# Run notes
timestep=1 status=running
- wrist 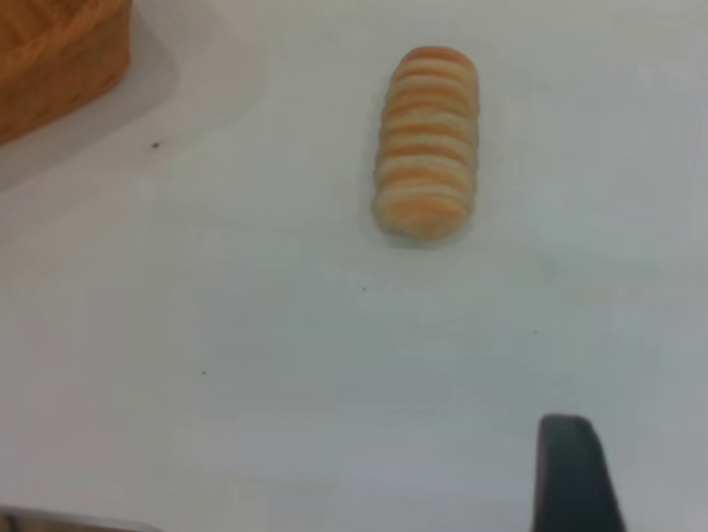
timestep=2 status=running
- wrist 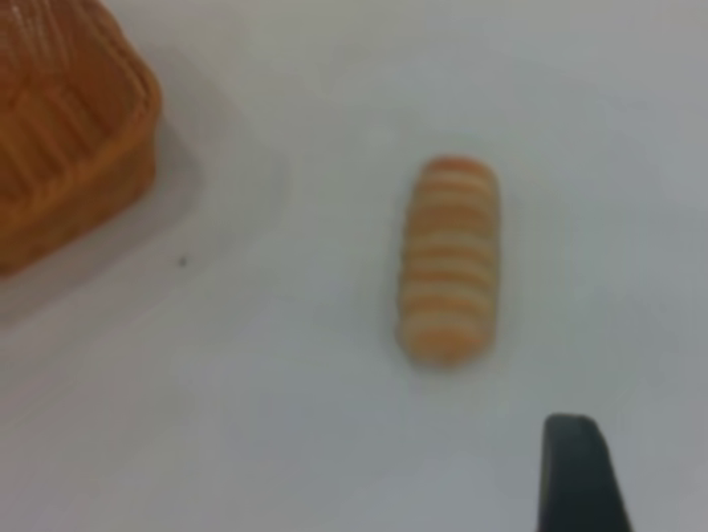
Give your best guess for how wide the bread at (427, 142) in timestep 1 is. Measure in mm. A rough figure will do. 64
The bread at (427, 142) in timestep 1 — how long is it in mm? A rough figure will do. 134
